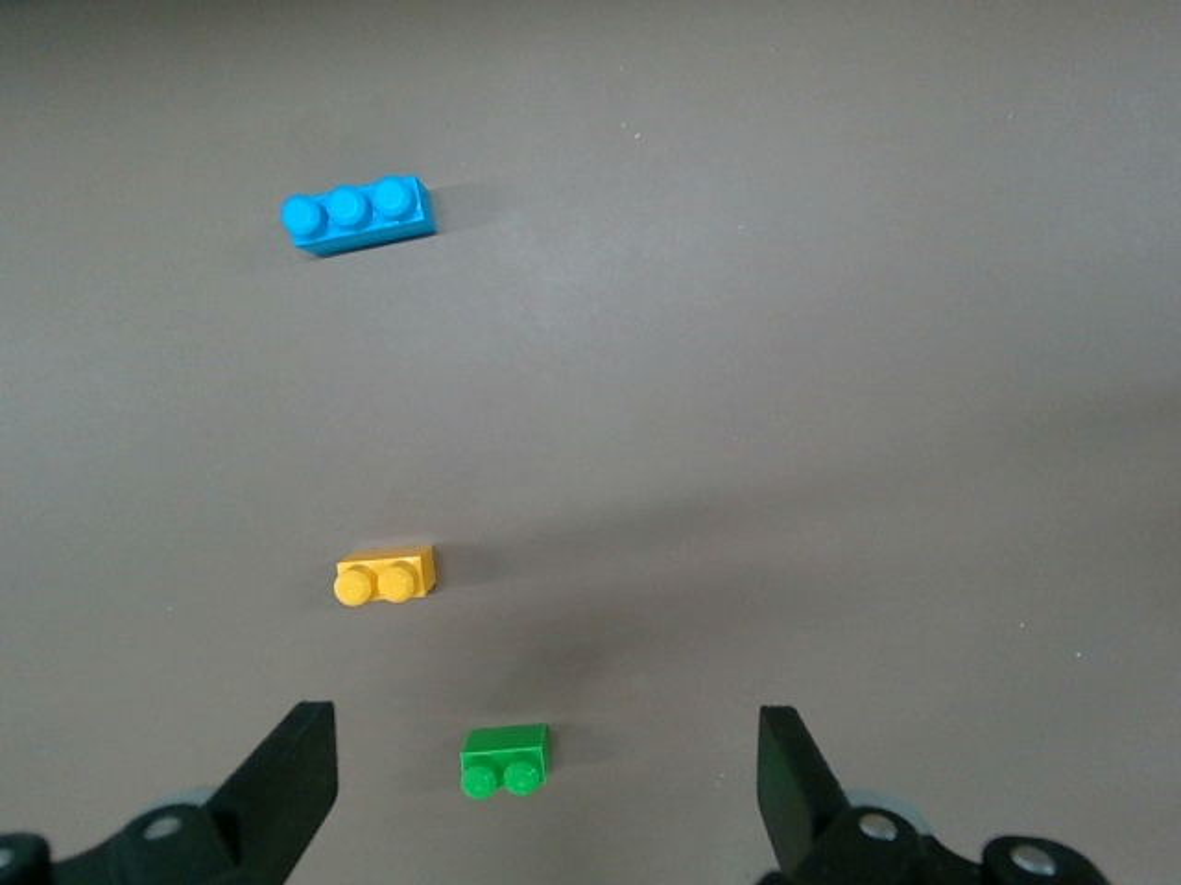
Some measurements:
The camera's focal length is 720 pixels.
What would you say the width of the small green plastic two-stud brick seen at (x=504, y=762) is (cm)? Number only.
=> 6.5
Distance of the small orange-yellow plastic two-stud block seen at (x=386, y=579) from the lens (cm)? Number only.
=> 50.8
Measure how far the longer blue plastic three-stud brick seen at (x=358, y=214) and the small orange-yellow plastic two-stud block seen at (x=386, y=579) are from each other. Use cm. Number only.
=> 25.4
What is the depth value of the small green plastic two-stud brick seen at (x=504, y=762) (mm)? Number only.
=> 529
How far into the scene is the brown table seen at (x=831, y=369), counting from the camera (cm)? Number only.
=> 54.2
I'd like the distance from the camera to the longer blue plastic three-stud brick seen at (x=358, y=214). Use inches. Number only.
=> 19.0
